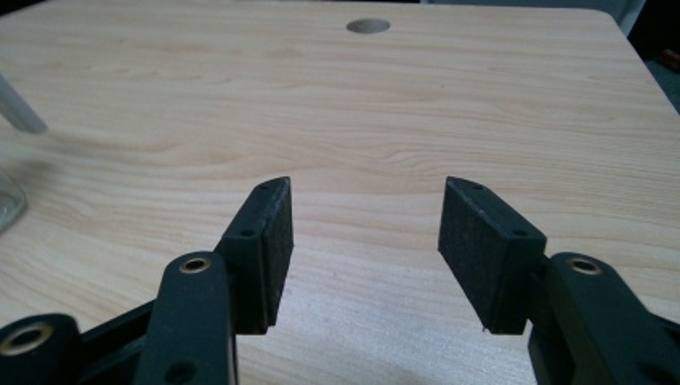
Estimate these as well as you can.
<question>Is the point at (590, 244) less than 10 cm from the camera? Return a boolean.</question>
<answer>False</answer>
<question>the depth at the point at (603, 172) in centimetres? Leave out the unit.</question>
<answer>19</answer>
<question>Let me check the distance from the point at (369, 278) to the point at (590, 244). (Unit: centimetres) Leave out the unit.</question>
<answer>11</answer>
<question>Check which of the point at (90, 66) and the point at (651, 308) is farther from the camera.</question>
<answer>point at (90, 66)</answer>
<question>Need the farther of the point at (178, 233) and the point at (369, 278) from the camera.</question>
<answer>point at (178, 233)</answer>
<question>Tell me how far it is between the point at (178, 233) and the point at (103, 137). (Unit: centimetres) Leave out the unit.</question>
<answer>13</answer>
